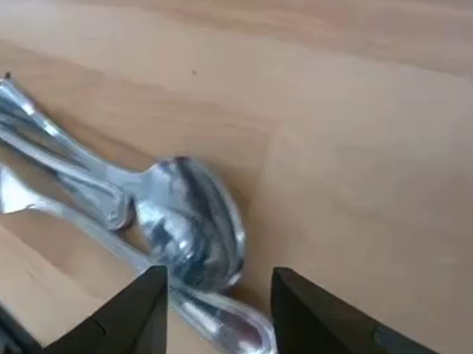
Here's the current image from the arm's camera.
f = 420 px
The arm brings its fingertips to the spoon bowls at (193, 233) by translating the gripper 1 cm left, 0 cm up and 3 cm forward.
